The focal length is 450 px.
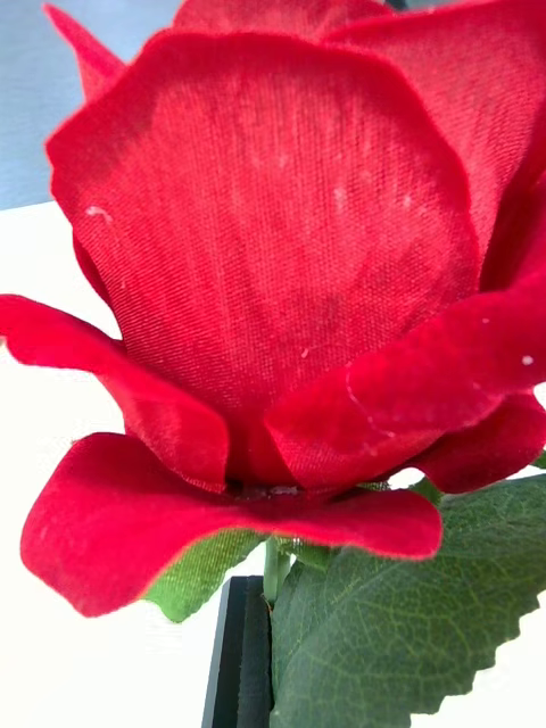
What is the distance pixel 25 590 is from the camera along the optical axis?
26.0cm

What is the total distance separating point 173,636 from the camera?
0.263 meters

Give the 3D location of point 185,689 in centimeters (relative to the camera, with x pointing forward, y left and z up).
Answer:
(25.6, 4.7, -18.8)

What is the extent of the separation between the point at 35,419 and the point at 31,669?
14.3 centimetres

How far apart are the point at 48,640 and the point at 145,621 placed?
0.055m

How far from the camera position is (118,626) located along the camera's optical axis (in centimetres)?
26.1

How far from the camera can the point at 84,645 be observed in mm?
257

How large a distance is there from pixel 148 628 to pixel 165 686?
3.3 centimetres

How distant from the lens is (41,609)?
25.9 cm

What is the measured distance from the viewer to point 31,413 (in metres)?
0.288

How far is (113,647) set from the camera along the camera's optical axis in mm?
258

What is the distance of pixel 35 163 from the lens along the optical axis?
33.8 cm

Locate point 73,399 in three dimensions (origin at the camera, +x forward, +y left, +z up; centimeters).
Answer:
(29.6, 12.9, -2.3)

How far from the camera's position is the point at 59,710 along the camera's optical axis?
247mm

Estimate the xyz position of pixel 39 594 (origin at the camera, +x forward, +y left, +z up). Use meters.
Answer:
(0.260, 0.134, -0.134)
